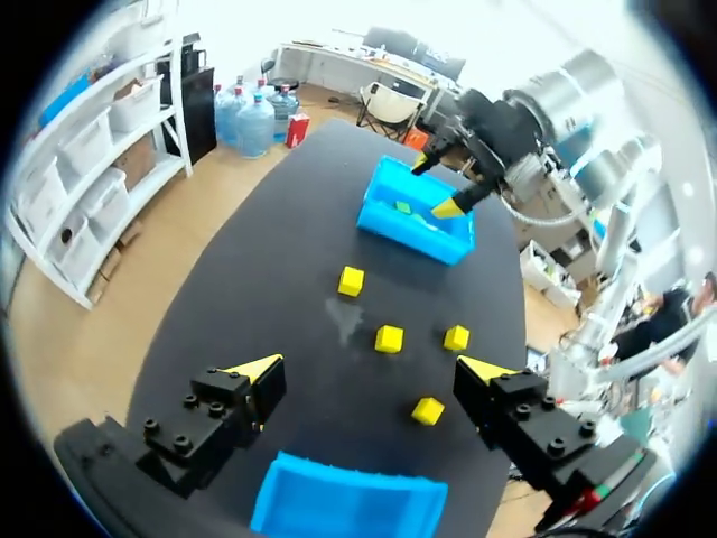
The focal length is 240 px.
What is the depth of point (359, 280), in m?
0.36
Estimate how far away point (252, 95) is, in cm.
109.6
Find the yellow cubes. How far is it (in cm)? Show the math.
Pixel: (389, 337)
Edge pixels: (389, 325), (389, 353)
Size in the image = 353 − 325 = 28 px
Physical size ≈ 4.2 cm
Distance = focal length × physical size / size in the image = 240 × 4.2 / 28 = 36.0 cm
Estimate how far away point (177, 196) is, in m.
1.04
